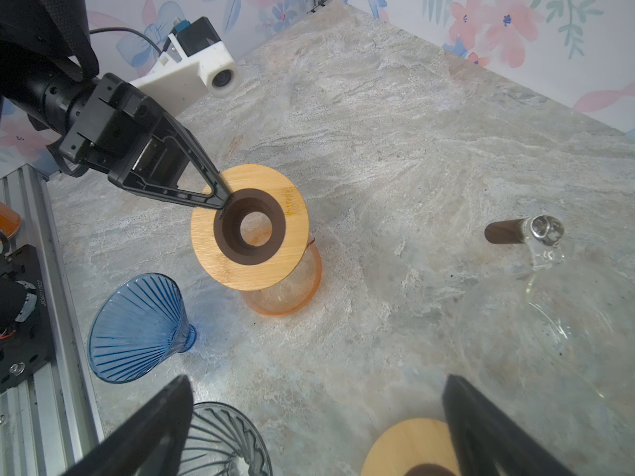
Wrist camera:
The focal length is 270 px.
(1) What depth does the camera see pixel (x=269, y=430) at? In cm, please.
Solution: Looks like 26.6 centimetres.
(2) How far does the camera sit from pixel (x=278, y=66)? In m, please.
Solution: Looks like 0.532 metres.
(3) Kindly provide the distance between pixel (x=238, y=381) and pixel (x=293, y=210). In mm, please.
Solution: Somewhere around 192 millimetres.
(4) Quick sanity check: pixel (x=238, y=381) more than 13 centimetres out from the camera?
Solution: yes
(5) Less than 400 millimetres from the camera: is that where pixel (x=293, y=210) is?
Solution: yes
